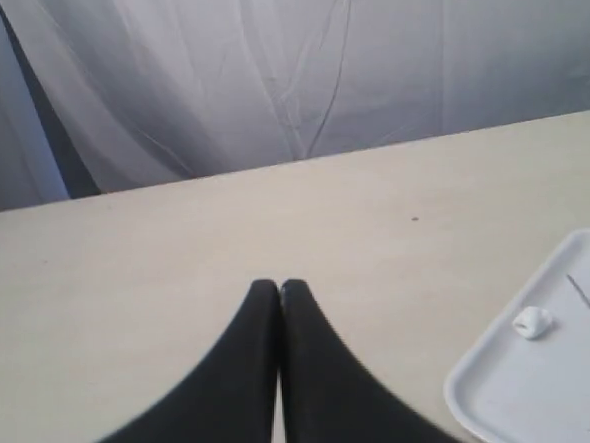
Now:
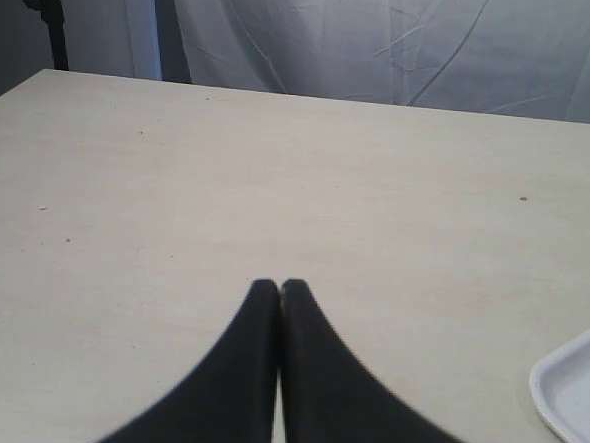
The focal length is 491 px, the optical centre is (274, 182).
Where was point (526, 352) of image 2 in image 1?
[440, 366]
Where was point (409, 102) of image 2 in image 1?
[306, 154]
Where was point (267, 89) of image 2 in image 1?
[174, 177]
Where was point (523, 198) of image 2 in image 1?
[414, 218]
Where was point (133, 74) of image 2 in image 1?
[39, 199]
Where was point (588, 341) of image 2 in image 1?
[489, 338]
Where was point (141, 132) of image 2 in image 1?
[47, 260]
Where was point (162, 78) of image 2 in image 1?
[67, 195]
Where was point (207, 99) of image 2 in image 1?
[110, 207]
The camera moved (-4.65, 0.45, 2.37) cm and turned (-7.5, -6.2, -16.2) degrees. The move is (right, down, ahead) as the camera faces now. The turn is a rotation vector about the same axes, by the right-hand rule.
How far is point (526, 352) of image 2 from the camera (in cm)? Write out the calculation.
In image 1: (440, 366)
Lens distortion: small
Corrected for the turn = (440, 366) rotated by (7.5, 6.2, 16.2) degrees = (442, 347)
Shift in x = 442 - 526 = -84 px
Pixels from centre = 442 - 274 = 168 px
Depth = (focal length · move right - pixels from centre · move ahead) / shift = (491 · (-4.65) - 168 · 2.37) / (-84) = (-2283.15 - 398.16) / (-84) = -2681.31 / (-84) = 31.9 cm
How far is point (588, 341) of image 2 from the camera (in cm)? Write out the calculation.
In image 1: (489, 338)
Lens distortion: small
Corrected for the turn = (489, 338) rotated by (7.5, 6.2, 16.2) degrees = (500, 337)
Shift in x = 500 - 588 = -88 px
Pixels from centre = 500 - 274 = 226 px
Depth = (focal length · move right - pixels from centre · move ahead) / shift = (491 · (-4.65) - 226 · 2.37) / (-88) = (-2283.15 - 535.62) / (-88) = -2818.77 / (-88) = 32.0 cm
